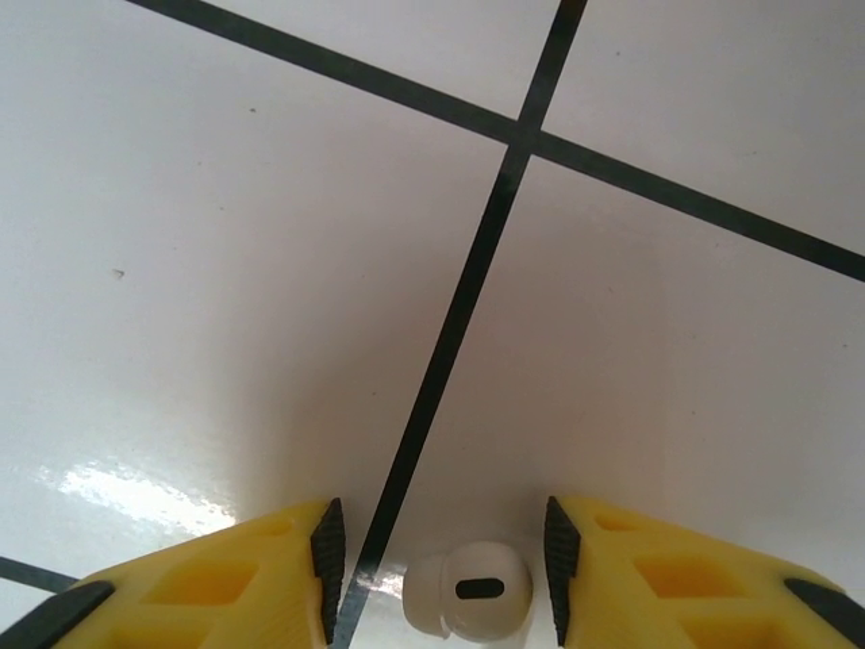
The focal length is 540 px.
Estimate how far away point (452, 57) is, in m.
0.083
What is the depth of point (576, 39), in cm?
8.3
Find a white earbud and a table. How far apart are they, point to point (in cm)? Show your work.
White earbud: pixel (466, 590), depth: about 8.9 cm
Table: pixel (204, 271), depth: about 8.7 cm
Difference across the image: about 6.9 cm
Depth difference = 8.9 - 8.7 = 0.2 cm
Distance = sqrt(difference across the image^2 + depth difference^2) = sqrt(6.9^2 + 0.2^2) = 6.9 cm
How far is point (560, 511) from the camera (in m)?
0.083
